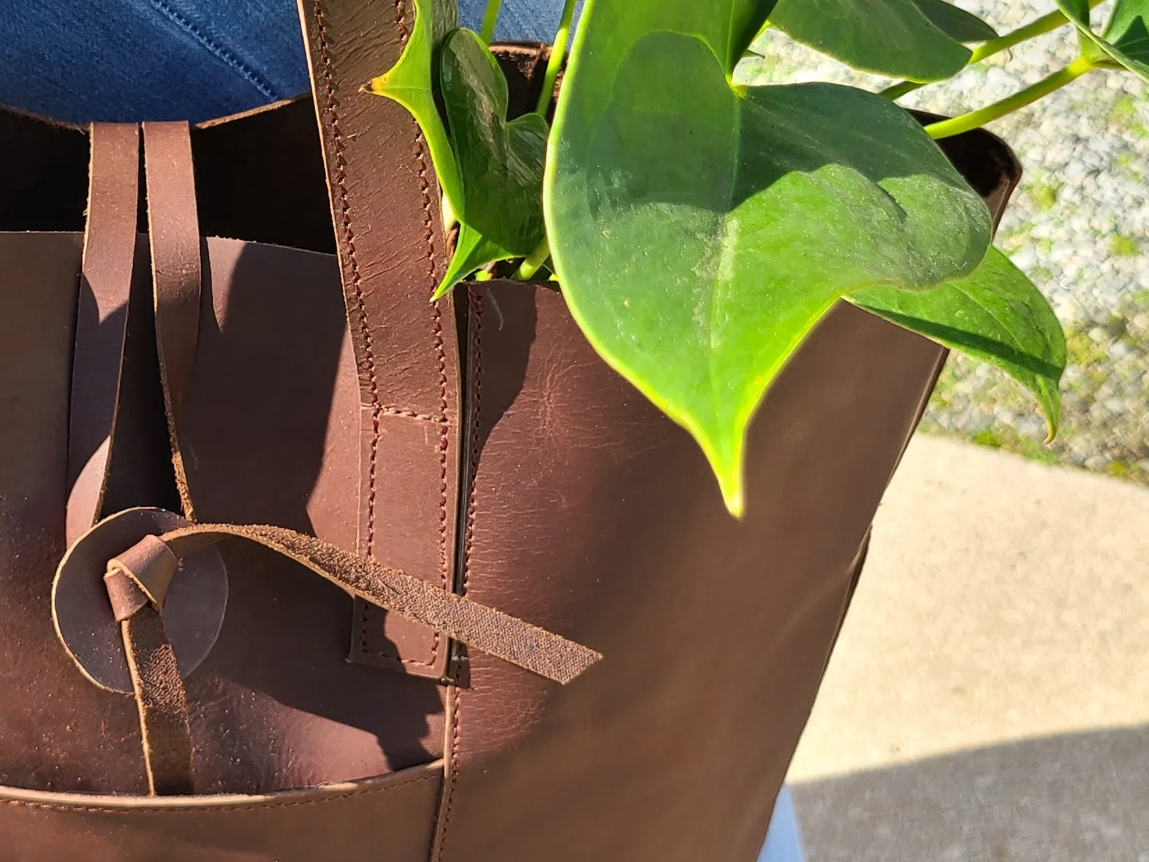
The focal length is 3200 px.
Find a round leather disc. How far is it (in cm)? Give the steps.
Pixel: (99, 615)
Endpoints: (51, 617), (223, 578)
Span in the image = √((223 - 51)² + (617 - 578)²) = 176 px
Real span ≈ 4.2 cm
Distance from the camera = focal length · real span / span in the image = 3200 · 4.2 / 176 = 76.4 cm
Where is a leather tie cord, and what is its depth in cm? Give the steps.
Pixel: (346, 572)
Endpoints: (60, 629), (582, 645)
Span in the image = √((582 - 60)² + (645 - 629)²) = 522 px
Real span ≈ 12.3 cm
Distance from the camera = focal length · real span / span in the image = 3200 · 12.3 / 522 = 75.4 cm
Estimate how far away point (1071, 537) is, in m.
1.539
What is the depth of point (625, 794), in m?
0.810
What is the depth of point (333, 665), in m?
0.788
